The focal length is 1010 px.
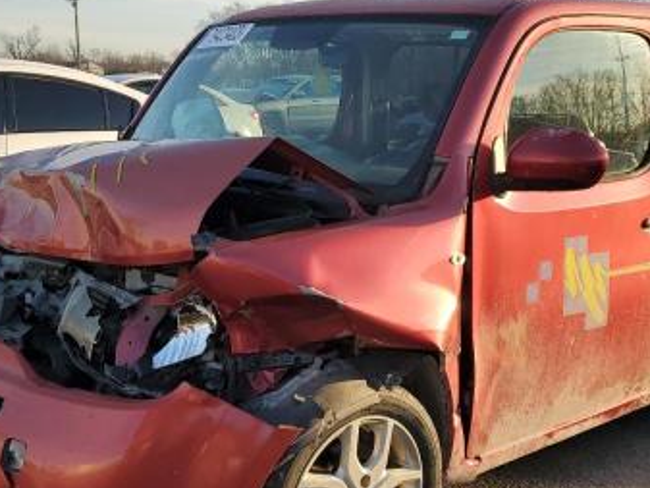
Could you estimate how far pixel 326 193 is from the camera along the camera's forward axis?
3088mm

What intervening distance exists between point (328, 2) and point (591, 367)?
174 centimetres

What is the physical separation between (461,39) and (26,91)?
5390 mm

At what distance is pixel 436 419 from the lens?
3117 mm

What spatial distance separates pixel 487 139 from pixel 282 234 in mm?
831

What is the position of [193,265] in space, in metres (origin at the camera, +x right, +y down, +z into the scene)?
(-0.34, 0.06, 2.66)

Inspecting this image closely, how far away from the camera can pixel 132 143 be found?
3336mm

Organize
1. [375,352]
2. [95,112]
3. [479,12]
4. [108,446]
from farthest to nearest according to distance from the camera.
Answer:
[95,112]
[479,12]
[375,352]
[108,446]

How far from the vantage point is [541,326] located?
3367mm

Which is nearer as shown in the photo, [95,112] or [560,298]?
[560,298]

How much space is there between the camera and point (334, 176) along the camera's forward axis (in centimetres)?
315

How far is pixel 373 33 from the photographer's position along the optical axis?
3.71 metres

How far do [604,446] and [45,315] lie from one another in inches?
104

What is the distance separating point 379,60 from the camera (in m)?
3.61

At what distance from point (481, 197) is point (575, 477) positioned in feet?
5.04

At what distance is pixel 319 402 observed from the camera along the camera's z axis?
2713 millimetres

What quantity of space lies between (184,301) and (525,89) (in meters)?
1.42

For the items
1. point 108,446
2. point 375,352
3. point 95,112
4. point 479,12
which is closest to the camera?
point 108,446

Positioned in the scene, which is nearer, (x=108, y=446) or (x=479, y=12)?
(x=108, y=446)

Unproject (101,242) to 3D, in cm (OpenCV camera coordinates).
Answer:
(-60, 0, 274)

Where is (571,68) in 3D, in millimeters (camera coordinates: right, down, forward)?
(883, -626, 3637)

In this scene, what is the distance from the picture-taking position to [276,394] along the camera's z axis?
8.83 ft

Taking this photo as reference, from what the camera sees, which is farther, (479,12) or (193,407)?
(479,12)
